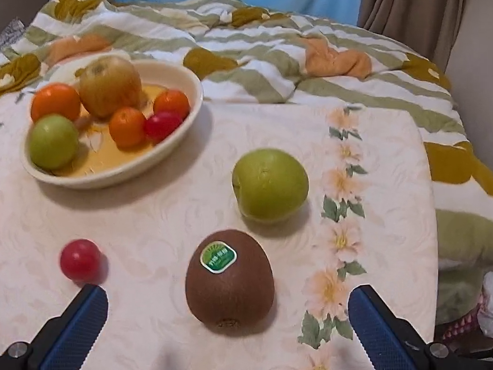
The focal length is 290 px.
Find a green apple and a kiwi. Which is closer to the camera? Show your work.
Green apple: pixel (270, 185), depth: about 18.7 cm
Kiwi: pixel (229, 281), depth: about 15.2 cm
Comparison: 15.2 < 18.7
Closer to the camera: kiwi
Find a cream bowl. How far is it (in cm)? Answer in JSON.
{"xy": [113, 180], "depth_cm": 22.2}
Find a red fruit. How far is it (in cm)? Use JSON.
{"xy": [80, 260], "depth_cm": 17.9}
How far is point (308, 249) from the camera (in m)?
0.204
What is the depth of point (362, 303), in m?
0.096
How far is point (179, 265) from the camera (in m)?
0.201
